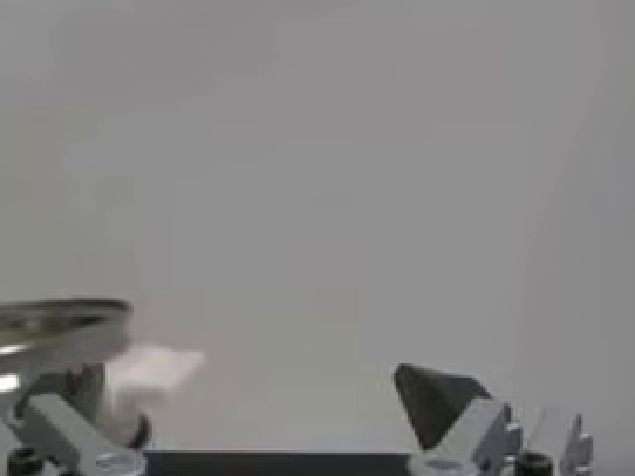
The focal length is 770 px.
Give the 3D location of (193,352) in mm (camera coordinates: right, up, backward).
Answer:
(-105, -95, -637)

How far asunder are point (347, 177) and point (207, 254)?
0.132 metres

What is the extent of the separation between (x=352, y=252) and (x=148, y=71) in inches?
8.77

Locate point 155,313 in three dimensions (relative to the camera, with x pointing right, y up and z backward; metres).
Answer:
(-0.136, -0.062, -0.631)

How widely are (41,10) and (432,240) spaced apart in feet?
1.204

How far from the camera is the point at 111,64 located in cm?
60.4

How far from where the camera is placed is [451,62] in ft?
2.029

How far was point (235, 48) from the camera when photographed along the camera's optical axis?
60.9 cm

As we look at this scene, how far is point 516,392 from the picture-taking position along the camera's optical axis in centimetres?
65.4

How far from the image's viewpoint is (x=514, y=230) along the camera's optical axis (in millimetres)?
641

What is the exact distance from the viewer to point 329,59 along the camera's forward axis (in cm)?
61.5

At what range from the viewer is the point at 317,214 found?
63.7 centimetres

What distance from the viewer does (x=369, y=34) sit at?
612 mm

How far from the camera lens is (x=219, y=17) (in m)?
0.599

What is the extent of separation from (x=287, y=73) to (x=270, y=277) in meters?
0.168

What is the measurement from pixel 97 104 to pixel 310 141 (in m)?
0.178

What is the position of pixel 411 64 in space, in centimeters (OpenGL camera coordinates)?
(7.2, 13.8, -61.7)

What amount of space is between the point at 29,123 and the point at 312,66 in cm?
23.8

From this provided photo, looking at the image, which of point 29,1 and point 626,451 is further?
point 626,451

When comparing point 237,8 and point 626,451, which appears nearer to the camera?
point 237,8
